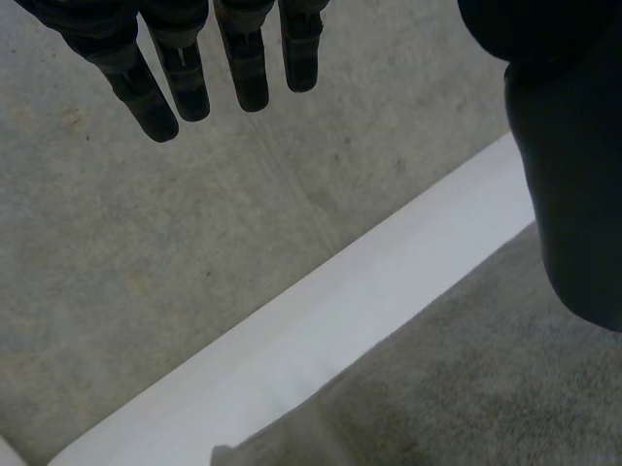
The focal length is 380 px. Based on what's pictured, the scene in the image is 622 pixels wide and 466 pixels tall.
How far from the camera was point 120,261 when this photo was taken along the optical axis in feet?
1.947

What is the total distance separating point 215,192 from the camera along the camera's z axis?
64.1cm

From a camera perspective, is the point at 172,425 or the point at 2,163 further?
the point at 2,163

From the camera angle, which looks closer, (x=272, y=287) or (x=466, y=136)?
(x=272, y=287)

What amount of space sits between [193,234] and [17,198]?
25.0 cm

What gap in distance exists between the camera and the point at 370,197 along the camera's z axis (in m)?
0.744

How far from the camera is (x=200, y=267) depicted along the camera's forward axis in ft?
2.083

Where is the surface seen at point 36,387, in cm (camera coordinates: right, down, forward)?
(-40.7, 22.4, 55.8)

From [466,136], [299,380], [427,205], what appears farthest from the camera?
[466,136]

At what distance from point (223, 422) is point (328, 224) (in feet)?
1.326

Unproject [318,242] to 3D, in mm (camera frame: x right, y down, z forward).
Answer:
(12, 11, 708)

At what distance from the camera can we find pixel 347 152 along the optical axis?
0.725 meters

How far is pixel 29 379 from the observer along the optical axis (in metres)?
0.555

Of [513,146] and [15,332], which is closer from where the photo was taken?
[15,332]

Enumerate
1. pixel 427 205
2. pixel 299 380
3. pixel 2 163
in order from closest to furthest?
1. pixel 299 380
2. pixel 2 163
3. pixel 427 205

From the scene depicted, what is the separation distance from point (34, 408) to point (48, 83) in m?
0.478

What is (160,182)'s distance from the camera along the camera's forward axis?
0.611 m

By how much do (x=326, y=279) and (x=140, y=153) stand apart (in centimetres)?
35.7

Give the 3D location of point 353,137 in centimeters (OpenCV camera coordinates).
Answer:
(7.9, -18.9, 72.8)

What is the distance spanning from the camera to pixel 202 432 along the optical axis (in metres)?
0.401

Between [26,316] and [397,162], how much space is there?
26.68 inches

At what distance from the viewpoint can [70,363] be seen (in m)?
0.572

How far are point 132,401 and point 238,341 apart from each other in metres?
0.194
